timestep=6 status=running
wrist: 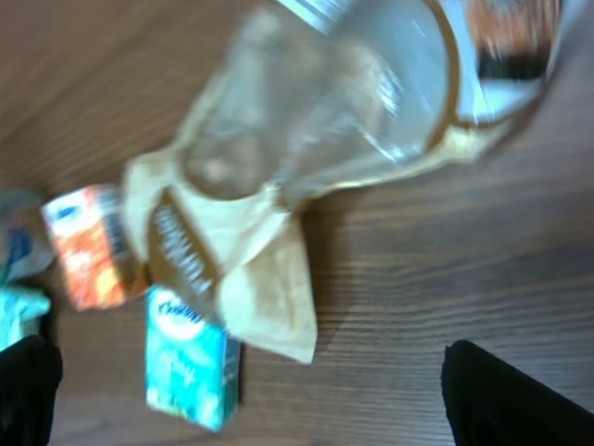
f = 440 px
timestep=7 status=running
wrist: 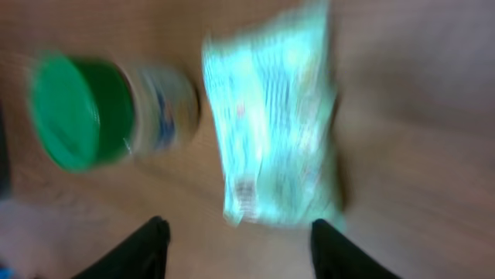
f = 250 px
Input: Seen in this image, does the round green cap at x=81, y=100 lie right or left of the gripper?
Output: Left
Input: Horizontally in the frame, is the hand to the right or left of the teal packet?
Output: Left
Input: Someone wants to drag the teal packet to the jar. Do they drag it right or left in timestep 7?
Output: Left
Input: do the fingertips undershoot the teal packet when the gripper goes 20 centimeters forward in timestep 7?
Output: No
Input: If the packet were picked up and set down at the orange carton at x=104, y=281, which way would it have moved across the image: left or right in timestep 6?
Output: Left
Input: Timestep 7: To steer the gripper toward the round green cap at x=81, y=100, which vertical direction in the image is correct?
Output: Up
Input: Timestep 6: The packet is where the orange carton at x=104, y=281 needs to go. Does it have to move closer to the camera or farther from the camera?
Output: Closer
